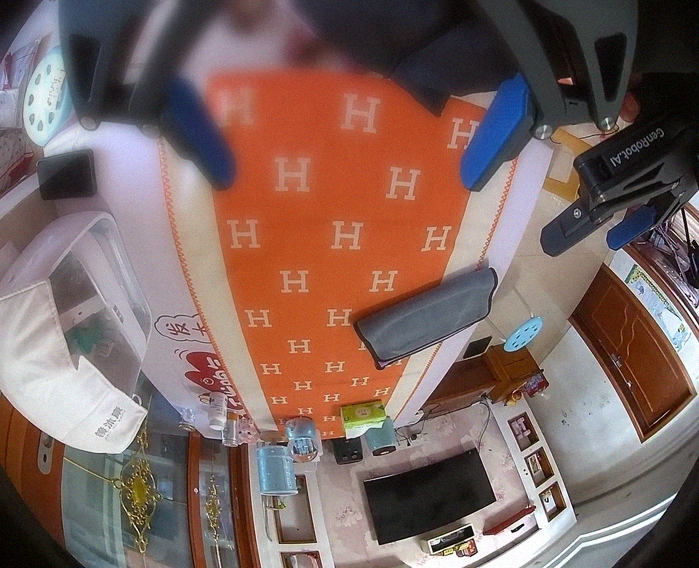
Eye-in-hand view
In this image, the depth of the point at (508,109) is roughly 67 millimetres.
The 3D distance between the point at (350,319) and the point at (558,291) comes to 2631 millimetres.
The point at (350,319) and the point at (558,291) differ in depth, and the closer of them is the point at (350,319).
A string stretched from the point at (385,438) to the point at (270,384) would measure 493 millimetres.
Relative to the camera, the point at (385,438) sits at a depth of 809 millimetres.
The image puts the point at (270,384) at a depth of 613 millimetres.
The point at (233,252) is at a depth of 370 millimetres.
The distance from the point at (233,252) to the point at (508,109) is 379 millimetres.
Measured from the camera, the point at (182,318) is 433 millimetres away.
